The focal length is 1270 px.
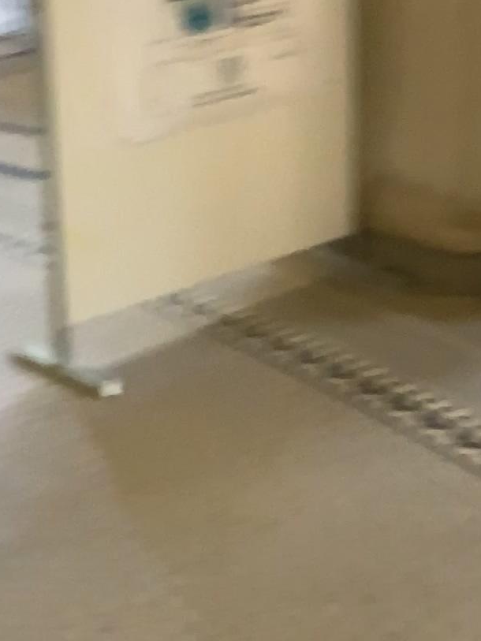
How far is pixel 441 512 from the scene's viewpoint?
292 cm

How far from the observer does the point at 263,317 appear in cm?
399

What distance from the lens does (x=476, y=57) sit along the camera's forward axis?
3970 millimetres

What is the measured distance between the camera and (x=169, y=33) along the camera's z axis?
353 cm

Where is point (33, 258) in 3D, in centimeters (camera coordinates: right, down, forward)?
(-74, -22, 450)

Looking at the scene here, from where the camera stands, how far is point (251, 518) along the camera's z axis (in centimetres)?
289

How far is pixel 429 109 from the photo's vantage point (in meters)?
4.09

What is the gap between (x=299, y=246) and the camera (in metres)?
4.17

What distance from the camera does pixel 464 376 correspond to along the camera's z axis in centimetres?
359

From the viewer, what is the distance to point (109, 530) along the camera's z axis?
2838mm

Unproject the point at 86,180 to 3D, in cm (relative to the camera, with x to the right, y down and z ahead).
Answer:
(-42, -38, 345)
